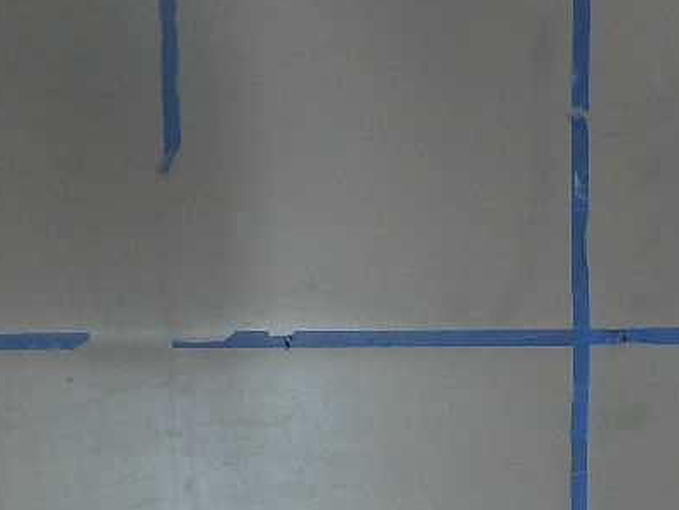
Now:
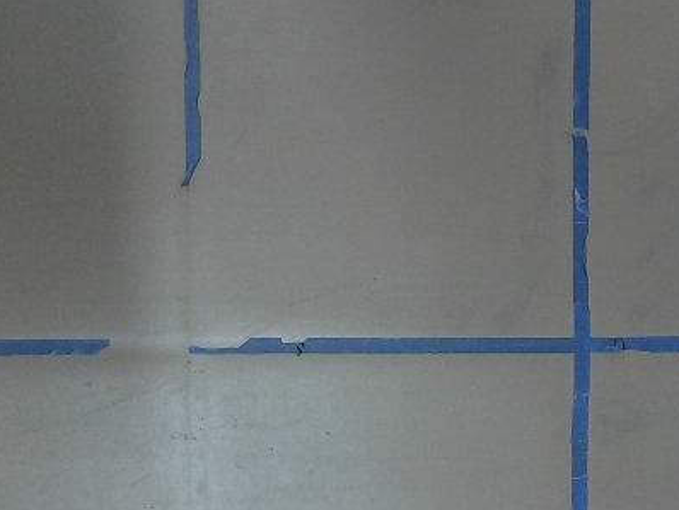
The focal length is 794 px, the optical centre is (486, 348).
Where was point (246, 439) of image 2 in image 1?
[234, 435]
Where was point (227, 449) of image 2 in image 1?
[214, 446]
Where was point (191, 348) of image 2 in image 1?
[175, 342]
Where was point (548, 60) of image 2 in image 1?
[545, 37]
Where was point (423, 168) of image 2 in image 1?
[415, 152]
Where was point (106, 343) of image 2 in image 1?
[86, 337]
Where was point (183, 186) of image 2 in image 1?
[162, 172]
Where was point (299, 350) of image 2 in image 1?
[287, 344]
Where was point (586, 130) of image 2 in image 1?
[585, 111]
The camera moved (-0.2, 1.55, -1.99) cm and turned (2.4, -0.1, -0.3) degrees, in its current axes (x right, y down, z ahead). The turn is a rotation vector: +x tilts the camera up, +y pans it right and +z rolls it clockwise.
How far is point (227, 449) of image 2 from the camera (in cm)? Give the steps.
In image 1: (214, 446)
Lens distortion: small
With the camera's turn undone = (214, 446) rotated by (-2.4, 0.1, 0.3) degrees = (213, 478)
Shift in y = 478 - 449 = 29 px
Pixels from centre = 478 - 348 = 130 px
Depth = (focal length × move down - pixels from centre × move ahead) / shift = (794 × 1.55 - 130 × (-1.99)) / 29 = (1230.7 - (-258.7)) / 29 = 1489.4 / 29 = 51.4 cm
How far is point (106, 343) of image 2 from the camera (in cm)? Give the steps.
In image 1: (86, 337)
Lens distortion: small
With the camera's turn undone = (86, 337) rotated by (-2.4, 0.1, 0.3) degrees = (88, 368)
Shift in y = 368 - 343 = 25 px
Pixels from centre = 368 - 348 = 20 px
Depth = (focal length × move down - pixels from centre × move ahead) / shift = (794 × 1.55 - 20 × (-1.99)) / 25 = (1230.7 - (-39.8)) / 25 = 1270.5 / 25 = 50.8 cm
